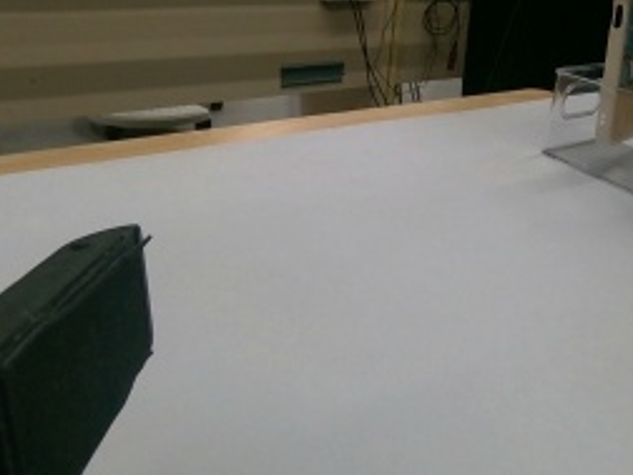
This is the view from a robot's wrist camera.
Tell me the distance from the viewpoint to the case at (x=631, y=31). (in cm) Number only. 39.2
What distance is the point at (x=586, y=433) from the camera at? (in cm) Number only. 21.0
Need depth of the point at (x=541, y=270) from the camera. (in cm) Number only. 31.0
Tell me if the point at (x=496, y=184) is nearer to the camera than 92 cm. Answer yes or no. Yes
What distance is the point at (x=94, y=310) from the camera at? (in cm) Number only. 7.6
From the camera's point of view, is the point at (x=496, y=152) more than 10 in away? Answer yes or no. Yes
